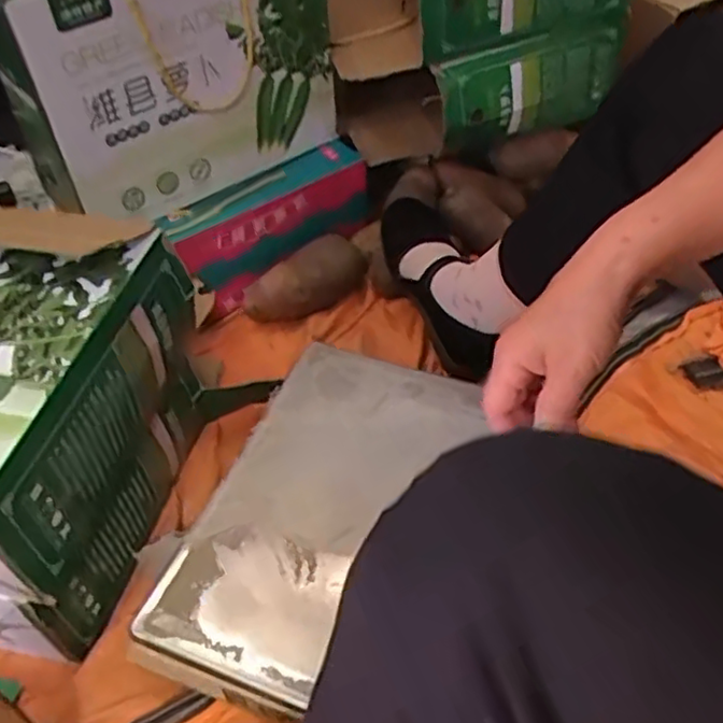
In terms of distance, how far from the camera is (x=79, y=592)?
0.595 metres

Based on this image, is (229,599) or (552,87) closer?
(229,599)

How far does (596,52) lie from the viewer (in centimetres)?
87.3

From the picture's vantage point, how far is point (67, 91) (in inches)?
27.84

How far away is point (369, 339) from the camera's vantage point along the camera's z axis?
34.94 inches

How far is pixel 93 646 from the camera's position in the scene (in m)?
0.614

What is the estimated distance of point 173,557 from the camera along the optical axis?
23.38 inches

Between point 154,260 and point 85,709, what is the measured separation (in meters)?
0.364

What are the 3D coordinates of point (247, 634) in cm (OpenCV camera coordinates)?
(-8.4, 20.3, 53.6)

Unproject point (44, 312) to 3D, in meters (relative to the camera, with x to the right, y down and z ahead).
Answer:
(-0.232, -0.036, 0.529)

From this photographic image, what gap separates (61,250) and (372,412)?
0.304 m

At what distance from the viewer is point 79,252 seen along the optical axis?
55.3 centimetres

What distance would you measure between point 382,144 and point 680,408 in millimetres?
491

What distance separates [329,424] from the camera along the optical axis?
66.7 centimetres

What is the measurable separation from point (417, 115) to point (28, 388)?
2.181 feet

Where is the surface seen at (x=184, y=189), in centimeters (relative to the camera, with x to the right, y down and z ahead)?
(-20.8, -20.2, 84.9)

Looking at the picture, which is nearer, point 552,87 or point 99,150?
point 99,150

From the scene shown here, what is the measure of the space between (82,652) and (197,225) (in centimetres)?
45.3

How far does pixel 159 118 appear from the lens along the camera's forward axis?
0.787 m

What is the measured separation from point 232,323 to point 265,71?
0.295 metres

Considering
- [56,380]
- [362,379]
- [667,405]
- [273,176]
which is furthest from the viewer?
[273,176]

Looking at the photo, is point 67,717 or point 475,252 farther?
point 475,252

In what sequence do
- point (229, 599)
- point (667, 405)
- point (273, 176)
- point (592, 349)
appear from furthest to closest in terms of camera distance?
point (273, 176) → point (667, 405) → point (229, 599) → point (592, 349)
